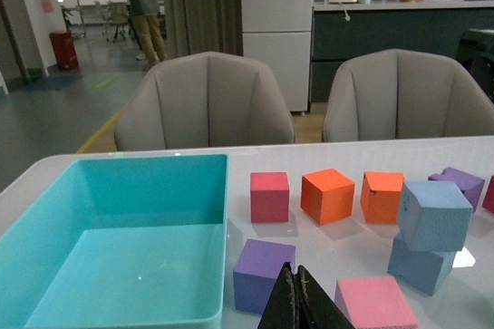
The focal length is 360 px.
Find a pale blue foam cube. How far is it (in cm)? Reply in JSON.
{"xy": [435, 210], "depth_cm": 38.0}
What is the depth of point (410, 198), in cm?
41.3
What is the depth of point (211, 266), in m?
0.486
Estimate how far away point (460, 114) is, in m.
0.970
